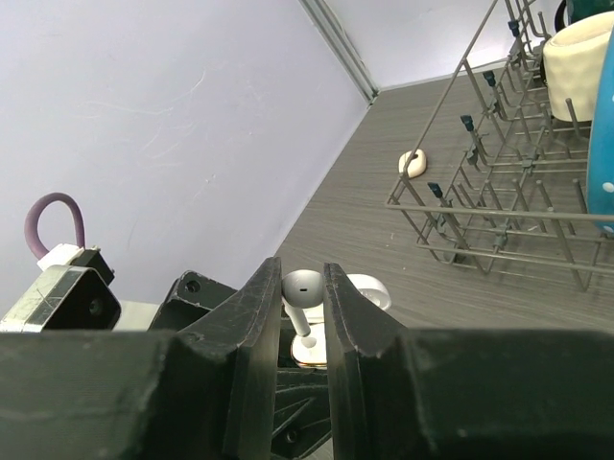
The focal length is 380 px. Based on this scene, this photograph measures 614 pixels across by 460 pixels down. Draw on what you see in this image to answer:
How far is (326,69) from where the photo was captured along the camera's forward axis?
0.84 meters

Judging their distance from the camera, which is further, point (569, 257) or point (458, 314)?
point (458, 314)

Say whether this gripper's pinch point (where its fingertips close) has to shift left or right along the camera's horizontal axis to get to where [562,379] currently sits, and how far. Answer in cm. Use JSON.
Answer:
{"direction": "right", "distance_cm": 2.4}

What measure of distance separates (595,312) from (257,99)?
25.24 inches

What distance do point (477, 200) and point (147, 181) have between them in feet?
1.72

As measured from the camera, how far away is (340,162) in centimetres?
78.7

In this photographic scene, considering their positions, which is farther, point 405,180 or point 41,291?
point 405,180

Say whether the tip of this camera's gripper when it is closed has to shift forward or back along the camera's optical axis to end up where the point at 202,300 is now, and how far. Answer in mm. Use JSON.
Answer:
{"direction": "forward", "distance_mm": 58}

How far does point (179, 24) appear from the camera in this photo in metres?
0.64

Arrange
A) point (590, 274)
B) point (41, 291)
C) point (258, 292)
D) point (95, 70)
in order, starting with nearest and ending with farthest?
point (258, 292) → point (41, 291) → point (590, 274) → point (95, 70)

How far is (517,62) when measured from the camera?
1.756ft

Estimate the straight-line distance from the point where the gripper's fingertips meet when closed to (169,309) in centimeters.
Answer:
9.6

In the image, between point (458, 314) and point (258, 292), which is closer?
point (258, 292)

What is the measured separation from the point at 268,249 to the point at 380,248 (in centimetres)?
31.0

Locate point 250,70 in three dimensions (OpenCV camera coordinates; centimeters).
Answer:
(-11.2, -31.0, 72.9)

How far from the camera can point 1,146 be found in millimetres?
512

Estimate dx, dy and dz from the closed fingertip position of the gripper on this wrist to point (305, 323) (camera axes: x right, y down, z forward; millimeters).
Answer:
(1, 23, 13)

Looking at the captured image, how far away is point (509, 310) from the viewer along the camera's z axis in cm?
40.1

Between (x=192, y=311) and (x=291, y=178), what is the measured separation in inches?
25.14

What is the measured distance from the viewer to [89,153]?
1.903 ft

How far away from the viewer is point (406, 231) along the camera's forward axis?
56.1cm

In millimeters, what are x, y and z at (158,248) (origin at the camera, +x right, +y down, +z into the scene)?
(-267, 34, 667)

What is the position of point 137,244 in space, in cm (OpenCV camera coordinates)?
(-29.4, 2.6, 64.4)

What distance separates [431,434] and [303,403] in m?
0.17

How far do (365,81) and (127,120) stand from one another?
54.5 centimetres

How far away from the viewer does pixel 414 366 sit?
3.3 cm

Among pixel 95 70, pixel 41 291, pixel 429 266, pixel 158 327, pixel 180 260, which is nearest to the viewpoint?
pixel 41 291
